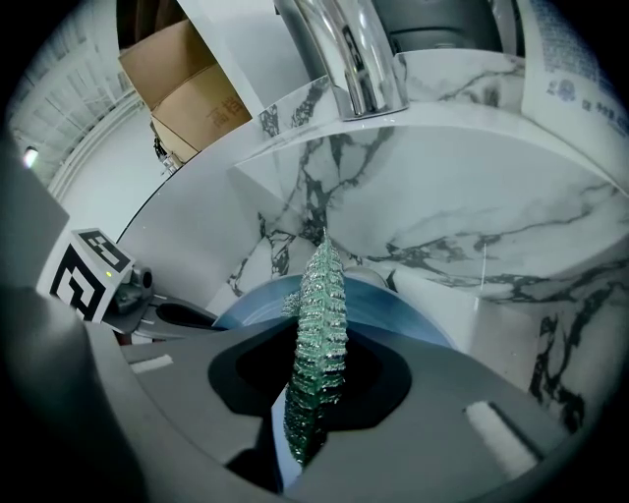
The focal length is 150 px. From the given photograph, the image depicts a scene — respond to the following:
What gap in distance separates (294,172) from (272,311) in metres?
0.13

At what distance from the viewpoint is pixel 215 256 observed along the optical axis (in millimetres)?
210

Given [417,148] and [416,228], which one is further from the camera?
[416,228]

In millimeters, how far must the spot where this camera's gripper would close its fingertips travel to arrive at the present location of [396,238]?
91

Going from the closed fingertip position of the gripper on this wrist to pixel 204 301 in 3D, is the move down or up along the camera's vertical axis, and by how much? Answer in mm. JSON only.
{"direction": "down", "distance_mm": 39}

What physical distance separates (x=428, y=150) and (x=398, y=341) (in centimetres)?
9.3

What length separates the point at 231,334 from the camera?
67 mm

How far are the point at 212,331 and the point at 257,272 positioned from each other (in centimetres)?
10.3

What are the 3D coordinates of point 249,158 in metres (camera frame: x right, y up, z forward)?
(-0.069, 0.091, 0.134)

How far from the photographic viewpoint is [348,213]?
11.8cm

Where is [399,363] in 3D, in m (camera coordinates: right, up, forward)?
(0.036, -0.051, 0.049)

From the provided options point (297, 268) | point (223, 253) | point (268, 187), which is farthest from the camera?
point (223, 253)

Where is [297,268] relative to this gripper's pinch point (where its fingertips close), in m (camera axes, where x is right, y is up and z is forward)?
(-0.017, 0.023, 0.086)

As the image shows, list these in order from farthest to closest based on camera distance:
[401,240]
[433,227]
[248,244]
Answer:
[248,244] > [401,240] > [433,227]

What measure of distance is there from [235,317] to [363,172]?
0.592 ft

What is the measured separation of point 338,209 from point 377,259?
7.0 centimetres

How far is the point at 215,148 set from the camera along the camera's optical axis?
0.530 feet

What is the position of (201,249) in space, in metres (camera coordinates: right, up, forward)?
(-0.170, -0.005, 0.190)

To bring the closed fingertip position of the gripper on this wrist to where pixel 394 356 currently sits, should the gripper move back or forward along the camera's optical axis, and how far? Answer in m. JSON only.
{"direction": "back", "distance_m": 0.053}

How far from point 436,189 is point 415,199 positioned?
14mm

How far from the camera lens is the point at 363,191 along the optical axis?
91 mm

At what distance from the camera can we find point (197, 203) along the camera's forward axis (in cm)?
16.9

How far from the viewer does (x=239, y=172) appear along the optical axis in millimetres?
165

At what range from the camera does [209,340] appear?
58 mm

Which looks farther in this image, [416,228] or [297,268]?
[297,268]

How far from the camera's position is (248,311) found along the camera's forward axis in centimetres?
14.4

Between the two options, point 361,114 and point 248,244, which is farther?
point 248,244
